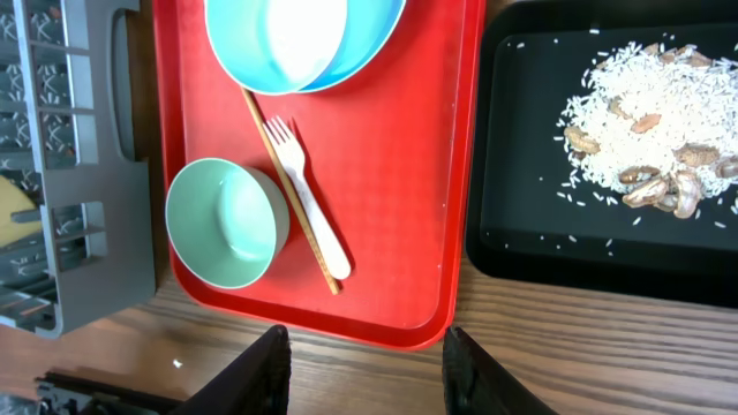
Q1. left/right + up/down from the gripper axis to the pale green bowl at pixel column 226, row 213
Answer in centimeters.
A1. left: 14.4 centimeters, down: 9.4 centimeters

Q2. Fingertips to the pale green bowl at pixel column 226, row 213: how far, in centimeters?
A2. 32.1 centimeters

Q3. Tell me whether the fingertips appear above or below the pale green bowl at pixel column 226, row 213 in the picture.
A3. below

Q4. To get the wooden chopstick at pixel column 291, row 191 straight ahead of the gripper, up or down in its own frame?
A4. down

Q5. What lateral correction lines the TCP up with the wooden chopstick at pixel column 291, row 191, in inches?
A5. left: 2.8 inches

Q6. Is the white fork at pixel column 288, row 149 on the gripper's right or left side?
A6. left

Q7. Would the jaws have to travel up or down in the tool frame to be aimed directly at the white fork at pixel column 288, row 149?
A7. down

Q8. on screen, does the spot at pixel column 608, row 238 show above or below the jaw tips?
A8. above

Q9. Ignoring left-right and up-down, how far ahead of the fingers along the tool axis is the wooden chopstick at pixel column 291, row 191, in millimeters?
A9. 249 millimeters

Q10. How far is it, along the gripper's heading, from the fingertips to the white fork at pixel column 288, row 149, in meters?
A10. 0.260 meters

